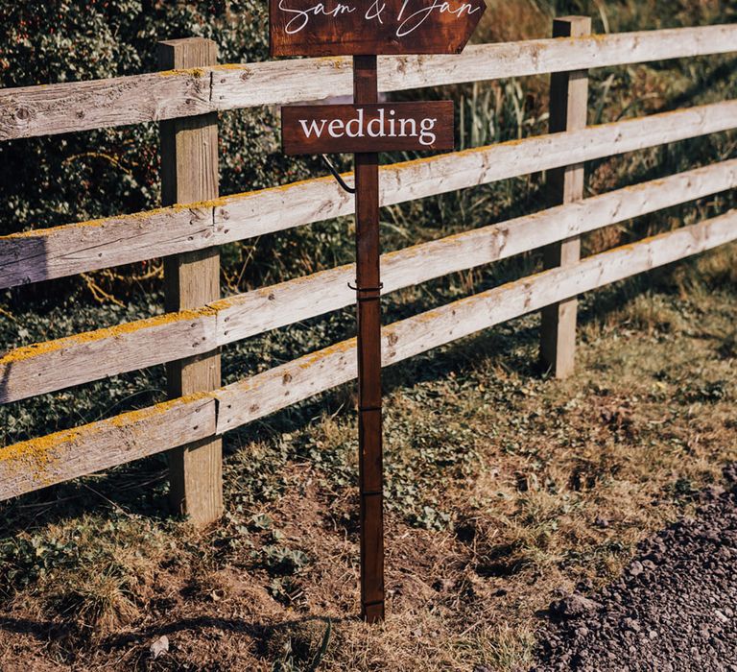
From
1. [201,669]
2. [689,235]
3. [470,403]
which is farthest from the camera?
[689,235]

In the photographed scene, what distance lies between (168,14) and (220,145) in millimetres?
741

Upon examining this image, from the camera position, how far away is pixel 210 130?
386 cm

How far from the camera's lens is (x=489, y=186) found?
706cm

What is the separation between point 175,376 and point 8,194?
211 cm

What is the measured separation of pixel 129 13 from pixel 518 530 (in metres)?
3.36

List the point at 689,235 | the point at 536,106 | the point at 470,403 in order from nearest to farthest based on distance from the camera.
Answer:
the point at 470,403 → the point at 689,235 → the point at 536,106

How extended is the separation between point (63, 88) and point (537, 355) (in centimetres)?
340

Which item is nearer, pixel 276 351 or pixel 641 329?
pixel 276 351

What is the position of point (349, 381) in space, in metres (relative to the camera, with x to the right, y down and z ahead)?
(-0.09, 0.22, 5.08)

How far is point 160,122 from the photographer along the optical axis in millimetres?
3701

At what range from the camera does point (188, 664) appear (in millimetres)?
3504

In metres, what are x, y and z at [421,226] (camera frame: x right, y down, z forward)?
(0.36, -0.74, 7.00)

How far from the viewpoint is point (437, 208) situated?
7.05 meters

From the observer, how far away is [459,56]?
474cm

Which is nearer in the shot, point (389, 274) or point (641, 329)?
point (389, 274)

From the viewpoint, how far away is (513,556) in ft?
13.9

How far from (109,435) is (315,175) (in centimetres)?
304

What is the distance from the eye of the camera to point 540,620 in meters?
3.80

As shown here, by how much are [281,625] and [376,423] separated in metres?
0.81

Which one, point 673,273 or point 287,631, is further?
point 673,273

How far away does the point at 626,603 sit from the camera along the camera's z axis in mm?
3877

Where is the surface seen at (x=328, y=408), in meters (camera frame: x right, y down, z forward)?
(-0.20, 0.36, 5.20)
